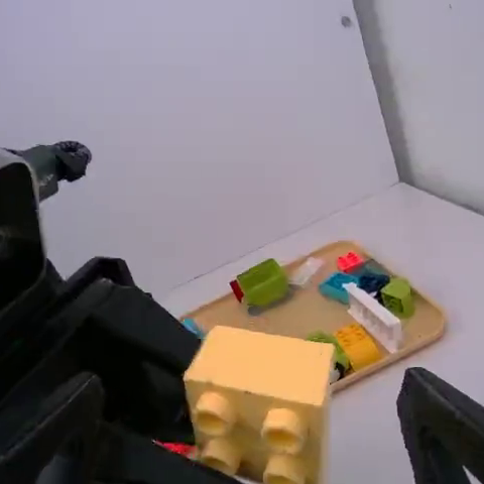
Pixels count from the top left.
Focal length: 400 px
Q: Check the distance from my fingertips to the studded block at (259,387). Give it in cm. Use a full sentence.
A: The straight-line distance between the gripper tips and the studded block at (259,387) is 1.0 cm.
